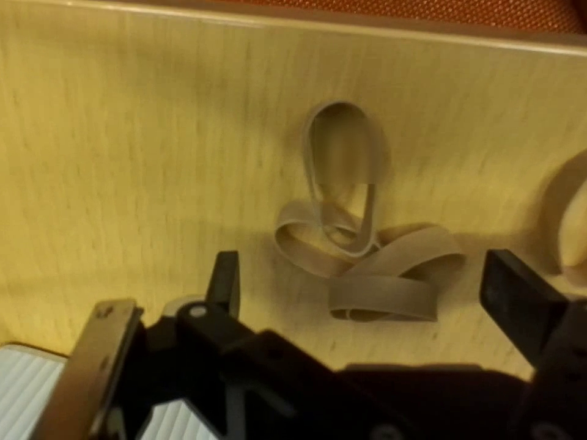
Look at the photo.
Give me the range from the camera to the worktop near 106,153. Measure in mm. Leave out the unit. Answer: 174
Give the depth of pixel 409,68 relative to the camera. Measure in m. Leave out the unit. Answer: 0.146
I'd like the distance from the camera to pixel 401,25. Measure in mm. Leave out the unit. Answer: 147
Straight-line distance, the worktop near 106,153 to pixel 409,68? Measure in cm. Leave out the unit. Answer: 11.6
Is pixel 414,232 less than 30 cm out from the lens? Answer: Yep
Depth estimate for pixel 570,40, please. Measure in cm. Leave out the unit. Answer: 14.4
